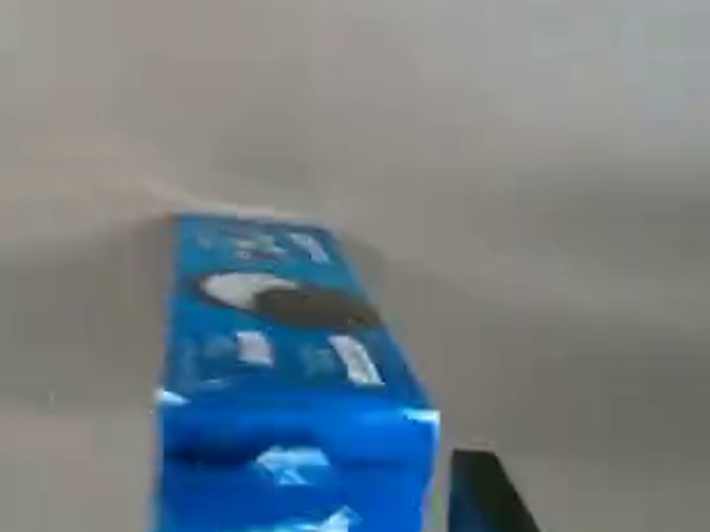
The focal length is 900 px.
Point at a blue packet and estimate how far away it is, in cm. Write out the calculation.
Location: (296, 420)
Edges: (158, 411), (437, 430)
Size in pixels = √((437 - 158)² + (430 - 411)²) = 280 px
Real size ≈ 5.7 cm
Depth = focal length · real size / size in pixels = 900 · 5.7 / 280 = 18.3 cm
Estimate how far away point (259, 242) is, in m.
0.329
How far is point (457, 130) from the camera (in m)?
0.364
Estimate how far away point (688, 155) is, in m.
0.369
